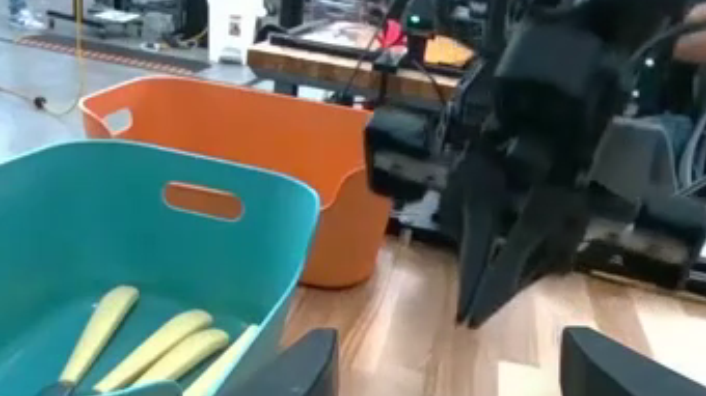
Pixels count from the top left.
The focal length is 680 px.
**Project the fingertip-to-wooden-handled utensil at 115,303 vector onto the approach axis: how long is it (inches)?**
13.0 inches.

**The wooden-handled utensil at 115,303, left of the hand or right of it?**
Left, as far as I can tell.

